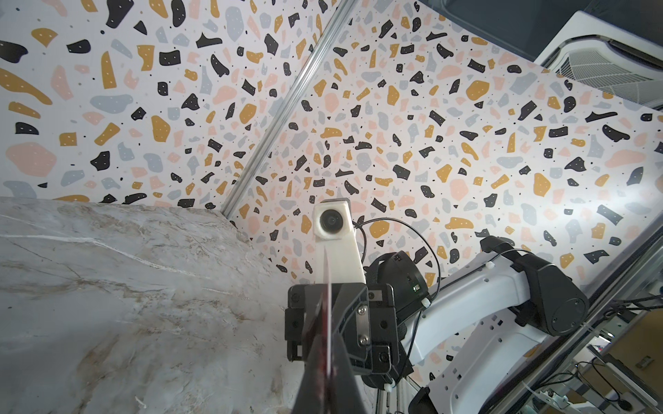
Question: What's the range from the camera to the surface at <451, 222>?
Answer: It's roughly 71.9 cm from the lens.

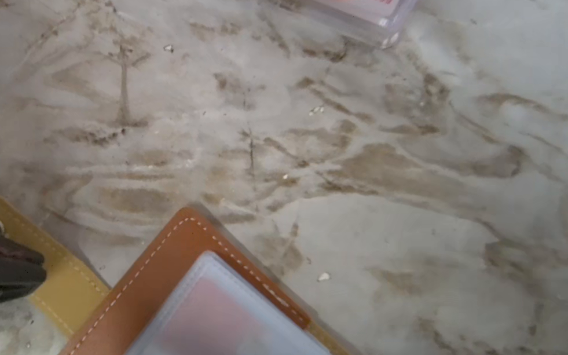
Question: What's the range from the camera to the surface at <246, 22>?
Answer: It's roughly 16.2 cm from the lens.

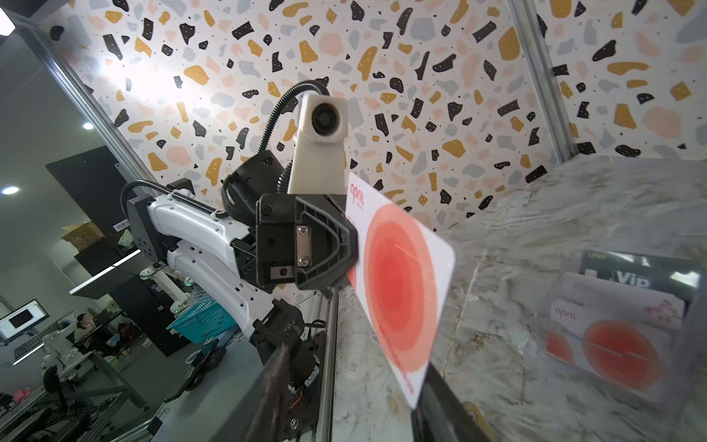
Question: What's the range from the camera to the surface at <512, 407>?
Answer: It's roughly 27.0 cm from the lens.

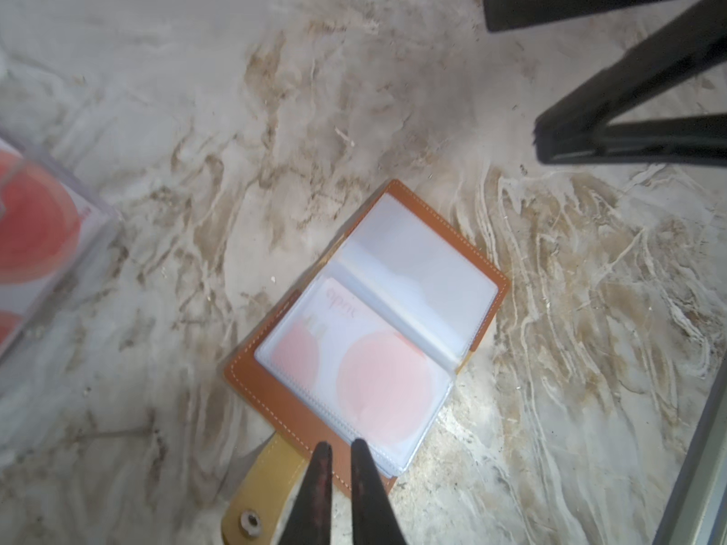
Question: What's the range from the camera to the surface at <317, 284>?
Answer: It's roughly 16.9 cm from the lens.

